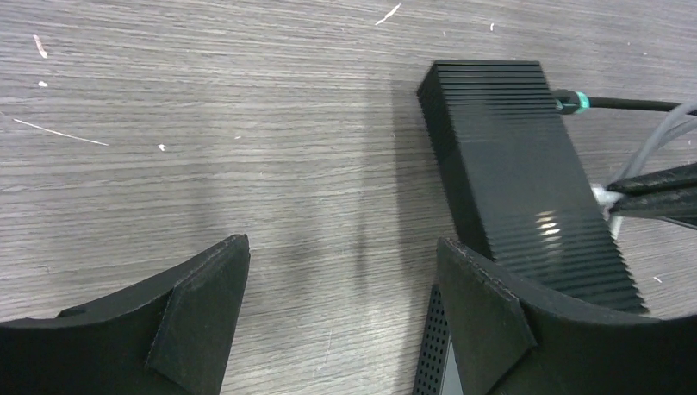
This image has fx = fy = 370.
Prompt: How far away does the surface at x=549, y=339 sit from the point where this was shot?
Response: 6.7 cm

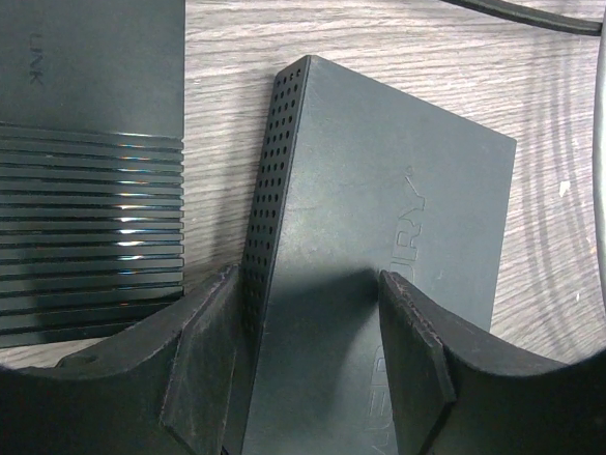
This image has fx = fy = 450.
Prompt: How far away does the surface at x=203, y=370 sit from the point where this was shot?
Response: 9.6 cm

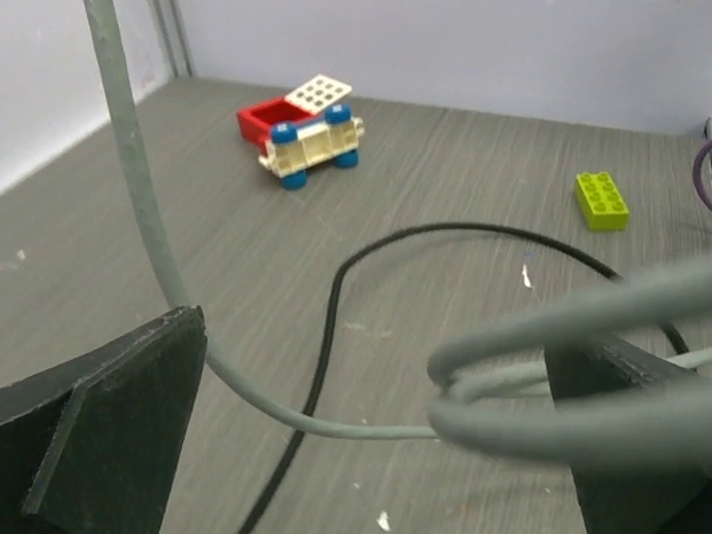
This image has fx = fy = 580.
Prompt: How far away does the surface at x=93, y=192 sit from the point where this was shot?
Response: 61.6 cm

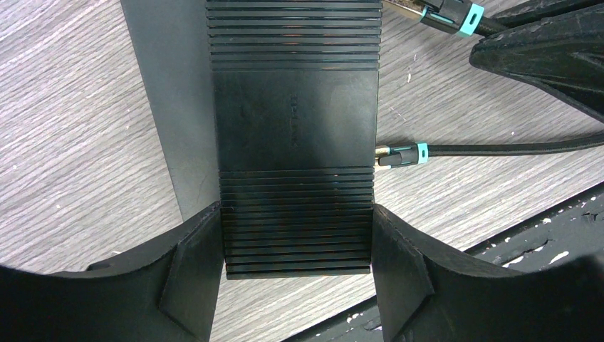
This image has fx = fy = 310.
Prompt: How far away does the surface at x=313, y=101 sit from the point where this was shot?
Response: 11.9 cm

